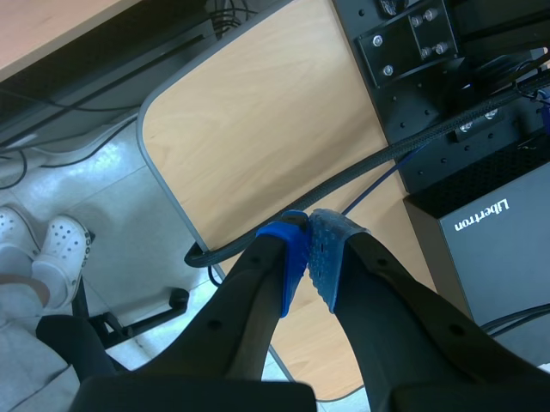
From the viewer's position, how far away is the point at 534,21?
0.736ft

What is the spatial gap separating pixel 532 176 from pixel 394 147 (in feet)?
0.447

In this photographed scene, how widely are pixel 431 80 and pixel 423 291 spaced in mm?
347

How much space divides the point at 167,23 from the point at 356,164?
0.336m

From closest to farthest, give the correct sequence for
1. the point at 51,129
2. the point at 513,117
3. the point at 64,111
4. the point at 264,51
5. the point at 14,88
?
the point at 264,51, the point at 513,117, the point at 14,88, the point at 64,111, the point at 51,129

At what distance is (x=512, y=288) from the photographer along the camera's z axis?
14.35 inches

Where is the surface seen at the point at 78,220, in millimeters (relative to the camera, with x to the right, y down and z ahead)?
(-673, 25, 1132)

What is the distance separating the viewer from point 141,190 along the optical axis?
1133 mm

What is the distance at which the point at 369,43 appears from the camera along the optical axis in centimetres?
33.1

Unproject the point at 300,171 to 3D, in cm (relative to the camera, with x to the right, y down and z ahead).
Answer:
(2.5, -4.6, 37.8)

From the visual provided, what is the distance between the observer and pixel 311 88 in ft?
1.157

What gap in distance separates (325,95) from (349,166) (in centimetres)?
8.0

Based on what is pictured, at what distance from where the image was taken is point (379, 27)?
32.8 centimetres

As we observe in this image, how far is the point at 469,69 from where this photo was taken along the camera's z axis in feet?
1.008

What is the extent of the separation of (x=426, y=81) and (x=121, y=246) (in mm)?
1115

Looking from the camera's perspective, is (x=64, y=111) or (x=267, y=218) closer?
(x=267, y=218)

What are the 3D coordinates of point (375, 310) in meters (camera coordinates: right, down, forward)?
(0.025, 0.025, 0.086)

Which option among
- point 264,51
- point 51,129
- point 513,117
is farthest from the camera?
point 51,129

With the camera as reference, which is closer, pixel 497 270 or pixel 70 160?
pixel 497 270

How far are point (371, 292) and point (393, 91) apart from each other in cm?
32.3

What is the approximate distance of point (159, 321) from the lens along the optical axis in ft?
3.879

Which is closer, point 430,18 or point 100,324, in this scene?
point 430,18

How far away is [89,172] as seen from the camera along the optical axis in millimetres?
1090
